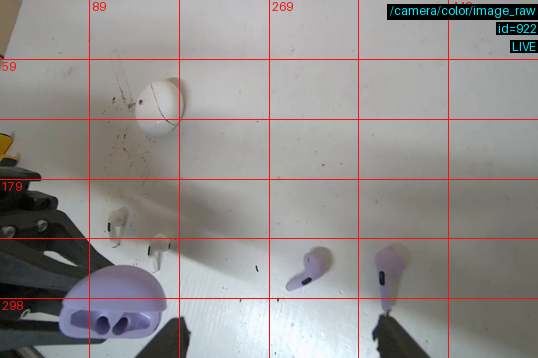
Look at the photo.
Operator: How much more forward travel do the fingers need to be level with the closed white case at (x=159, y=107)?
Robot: ~7.3 inches
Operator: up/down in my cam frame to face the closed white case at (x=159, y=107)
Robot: up
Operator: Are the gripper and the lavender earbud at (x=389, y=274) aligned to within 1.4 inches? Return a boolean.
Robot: false
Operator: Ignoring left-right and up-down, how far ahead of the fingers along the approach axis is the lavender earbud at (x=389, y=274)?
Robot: ~2.5 inches
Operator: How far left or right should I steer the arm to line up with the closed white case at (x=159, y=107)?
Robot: left 4.2 inches
